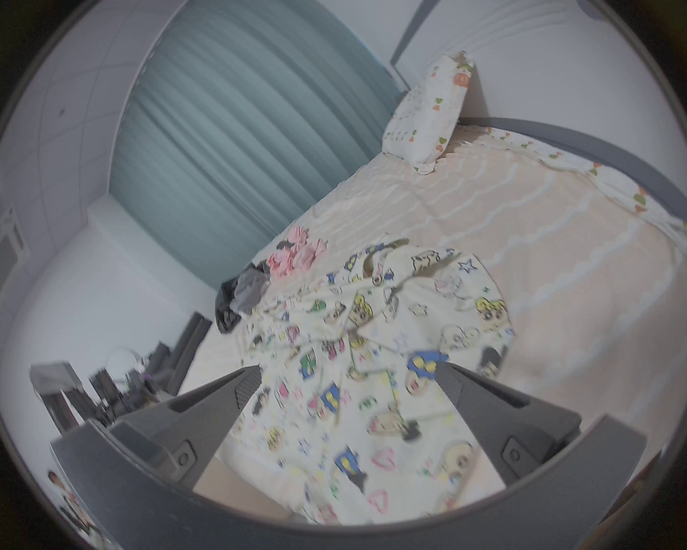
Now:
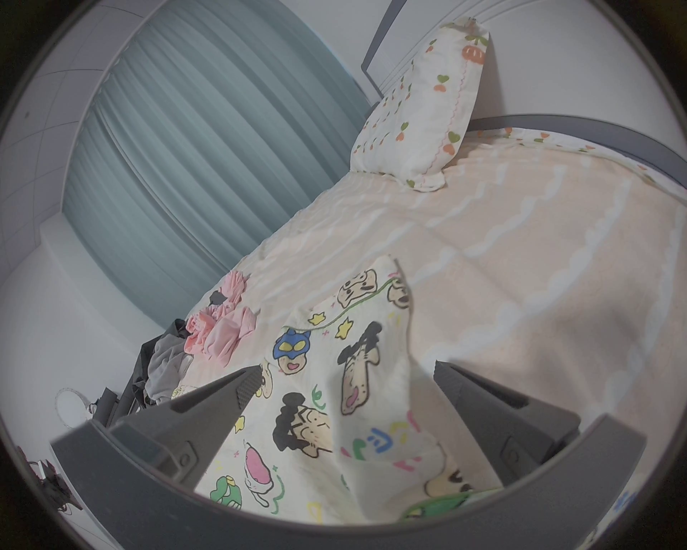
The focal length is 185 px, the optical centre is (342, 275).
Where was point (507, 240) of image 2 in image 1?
[444, 198]
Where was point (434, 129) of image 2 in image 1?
[430, 135]
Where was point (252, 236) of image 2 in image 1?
[297, 204]
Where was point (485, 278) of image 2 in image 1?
[428, 211]
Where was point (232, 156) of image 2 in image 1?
[280, 136]
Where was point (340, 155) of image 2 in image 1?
[373, 133]
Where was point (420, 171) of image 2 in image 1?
[422, 162]
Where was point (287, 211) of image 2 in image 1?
[328, 182]
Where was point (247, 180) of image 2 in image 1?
[293, 156]
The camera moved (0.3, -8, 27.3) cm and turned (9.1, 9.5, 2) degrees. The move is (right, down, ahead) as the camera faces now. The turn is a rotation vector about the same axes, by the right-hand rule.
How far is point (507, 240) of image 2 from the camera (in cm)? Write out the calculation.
Match in image 1: (444, 198)
Lens distortion: too large to triangulate
Estimated depth ≈ 13.0 cm
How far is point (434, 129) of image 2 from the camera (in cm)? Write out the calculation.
Match in image 1: (430, 135)
Lens distortion: too large to triangulate
Estimated depth ≈ 25.5 cm
